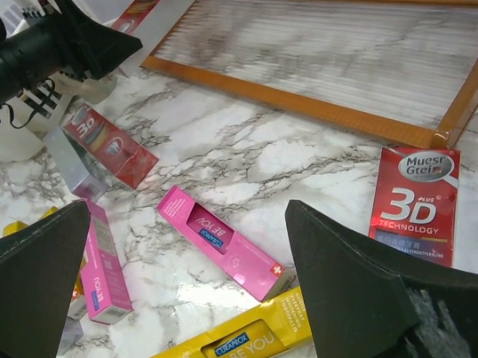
Does the yellow carton at (273, 328) lie to the right of the gripper in the frame?
Options: No | Yes
Answer:
Yes
The red carton at (413, 217) is the destination. Which way should the yellow carton at (273, 328) be pushed: left or right?
Options: left | right
Answer:
right
Which way in the image, up or down, should the robot move the pink carton at (263, 277) to put it at the red carton at (413, 217)?
Options: down | up
Answer:
up
Determine if the pink carton at (263, 277) sits right or left of the red carton at (413, 217) in the picture.
Options: right | left
Answer:
left
